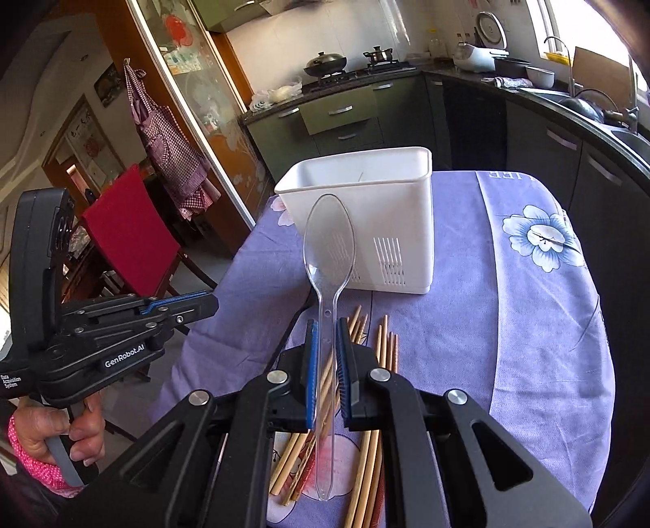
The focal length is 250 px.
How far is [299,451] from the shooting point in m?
0.200

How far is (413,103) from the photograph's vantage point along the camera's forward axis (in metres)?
1.332

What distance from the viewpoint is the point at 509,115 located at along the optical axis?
60.0cm

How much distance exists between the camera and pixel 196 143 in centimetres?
101.4

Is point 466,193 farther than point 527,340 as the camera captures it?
Yes

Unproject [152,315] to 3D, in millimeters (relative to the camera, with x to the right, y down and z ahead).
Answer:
(-102, 28, 123)

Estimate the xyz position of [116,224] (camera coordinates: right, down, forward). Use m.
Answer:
(-0.912, -0.192, 0.813)

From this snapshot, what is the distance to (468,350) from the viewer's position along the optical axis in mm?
214

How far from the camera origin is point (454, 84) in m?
0.881

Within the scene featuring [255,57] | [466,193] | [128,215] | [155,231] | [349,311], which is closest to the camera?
[349,311]

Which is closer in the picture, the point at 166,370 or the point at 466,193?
the point at 466,193

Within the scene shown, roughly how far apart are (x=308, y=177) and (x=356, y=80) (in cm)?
150.1

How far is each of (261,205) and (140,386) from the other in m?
1.521

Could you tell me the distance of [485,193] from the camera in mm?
350

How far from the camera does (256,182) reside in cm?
156.8

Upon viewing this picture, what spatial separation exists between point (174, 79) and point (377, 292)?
1361 mm

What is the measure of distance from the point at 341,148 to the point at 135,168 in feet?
4.322
